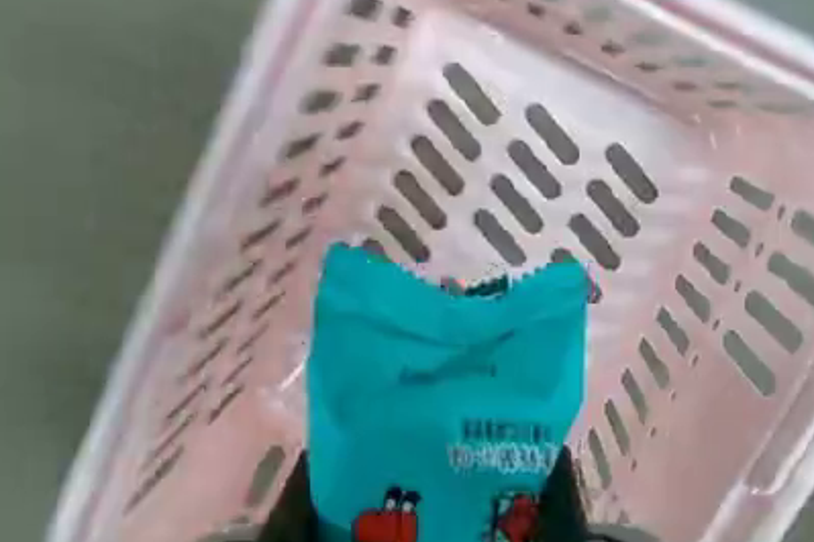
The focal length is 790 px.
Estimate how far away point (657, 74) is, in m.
0.327
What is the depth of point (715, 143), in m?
0.354
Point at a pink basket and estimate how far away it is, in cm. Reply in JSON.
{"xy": [484, 90], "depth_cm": 35.7}
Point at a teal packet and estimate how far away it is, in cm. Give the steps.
Position in the image: (443, 392)
Endpoints: (308, 464), (546, 476)
Apparent size = sqrt((546 - 308)^2 + (476 - 464)^2) = 238 px
True size ≈ 4.0 cm
Distance from the camera = focal length * true size / apparent size = 790 * 4.0 / 238 = 13.3 cm
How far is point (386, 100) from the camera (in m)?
0.352
